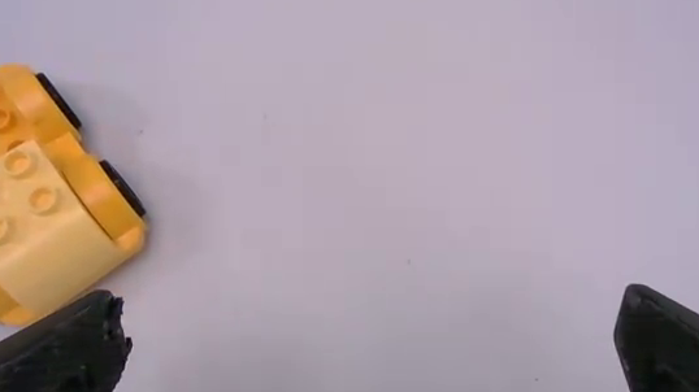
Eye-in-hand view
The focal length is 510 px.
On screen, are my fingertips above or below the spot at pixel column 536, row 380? Above.
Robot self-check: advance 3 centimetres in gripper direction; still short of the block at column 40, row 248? Yes.
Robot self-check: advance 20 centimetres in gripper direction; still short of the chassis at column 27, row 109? No.
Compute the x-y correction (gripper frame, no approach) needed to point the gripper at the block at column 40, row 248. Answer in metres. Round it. 0.11 metres to the left; 0.03 metres down.
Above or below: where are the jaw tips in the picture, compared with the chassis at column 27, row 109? Below.
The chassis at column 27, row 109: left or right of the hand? Left.
